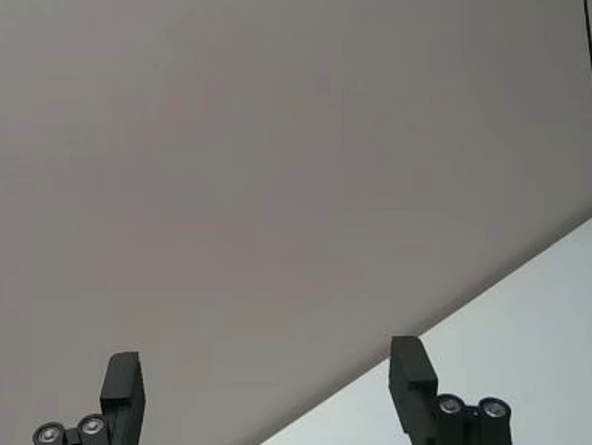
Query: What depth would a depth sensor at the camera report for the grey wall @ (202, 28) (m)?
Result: 0.335 m
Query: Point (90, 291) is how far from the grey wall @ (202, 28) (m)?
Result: 0.161 m
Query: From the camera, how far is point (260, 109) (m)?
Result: 0.373 m
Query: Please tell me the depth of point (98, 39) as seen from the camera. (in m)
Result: 0.301 m
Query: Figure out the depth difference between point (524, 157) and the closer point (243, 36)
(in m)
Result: 0.203 m
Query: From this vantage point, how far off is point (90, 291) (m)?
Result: 0.336 m
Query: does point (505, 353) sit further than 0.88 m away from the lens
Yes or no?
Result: No
